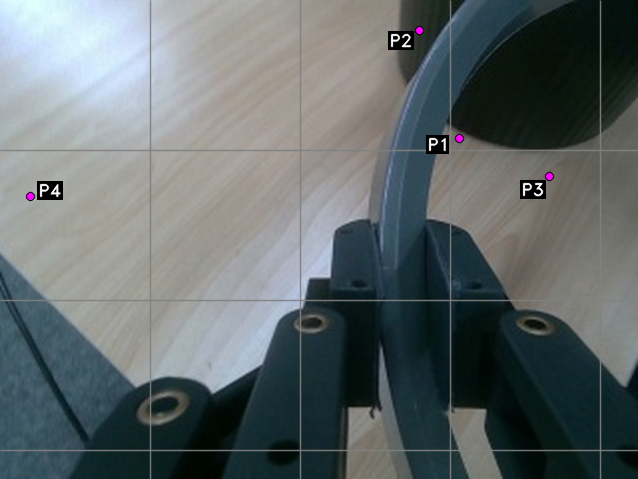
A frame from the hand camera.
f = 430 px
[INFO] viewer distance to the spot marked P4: 32 cm.
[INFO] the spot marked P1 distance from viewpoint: 32 cm.
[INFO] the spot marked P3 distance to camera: 30 cm.
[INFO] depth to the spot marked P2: 30 cm.
